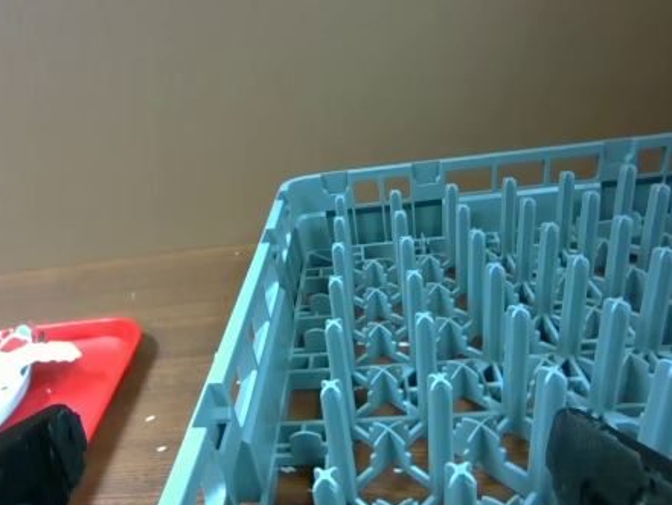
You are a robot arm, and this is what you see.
Depth of the surface at <418, 223> minus depth of the surface at <9, 398>?
A) 6 inches B) 13 inches
A) 6 inches
Depth of the surface at <29, 150> minus depth of the surface at <0, 452>?
A) 20 inches B) 4 inches C) 11 inches D) 7 inches
A) 20 inches
Depth of the surface at <83, 87> minus depth of the surface at <563, 453>?
A) 18 inches B) 32 inches
A) 18 inches
How much distance separates the camera from the surface at <197, 133>?
A) 35 inches B) 23 inches C) 54 inches D) 83 inches
B) 23 inches
Could you work out the distance between the surface at <9, 398> and the surface at <197, 133>?
A) 13 inches B) 7 inches
A) 13 inches
